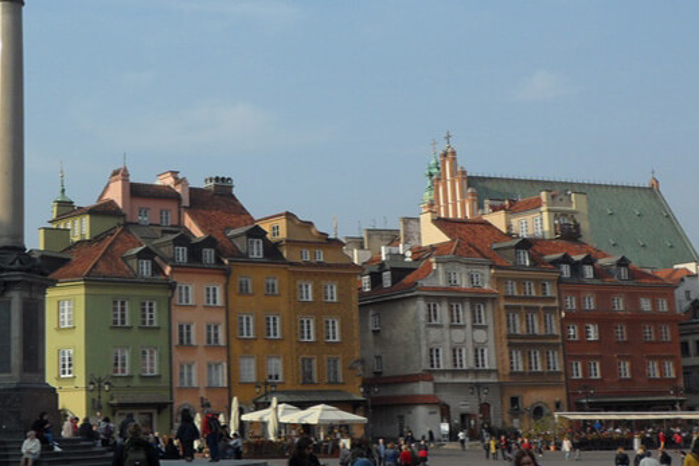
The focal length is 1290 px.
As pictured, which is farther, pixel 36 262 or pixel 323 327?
pixel 323 327

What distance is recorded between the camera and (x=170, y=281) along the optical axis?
2777 inches

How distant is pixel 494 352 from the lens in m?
80.8

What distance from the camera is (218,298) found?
240 feet

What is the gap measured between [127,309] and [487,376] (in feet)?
77.6

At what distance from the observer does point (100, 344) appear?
66986 mm

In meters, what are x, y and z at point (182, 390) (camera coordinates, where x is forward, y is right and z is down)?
(69.91, -9.12, 8.58)

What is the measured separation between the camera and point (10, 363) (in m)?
30.9

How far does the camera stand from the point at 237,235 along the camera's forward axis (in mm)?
75528

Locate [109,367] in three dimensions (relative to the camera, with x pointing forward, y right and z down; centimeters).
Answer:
(6686, -1255, 704)

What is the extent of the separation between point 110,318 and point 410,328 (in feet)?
64.5

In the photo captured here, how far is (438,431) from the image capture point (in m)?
75.7

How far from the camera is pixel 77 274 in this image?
67.8m

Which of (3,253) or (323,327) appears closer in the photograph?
(3,253)

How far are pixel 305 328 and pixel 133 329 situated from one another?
11.4m

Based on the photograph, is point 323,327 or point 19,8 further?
point 323,327

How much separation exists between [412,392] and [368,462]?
4939 cm

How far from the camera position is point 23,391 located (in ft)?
101

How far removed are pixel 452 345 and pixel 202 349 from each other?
1622cm

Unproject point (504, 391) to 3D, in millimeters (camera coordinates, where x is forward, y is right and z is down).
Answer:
(80395, 9560, 9791)

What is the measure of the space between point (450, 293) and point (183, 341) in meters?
17.8
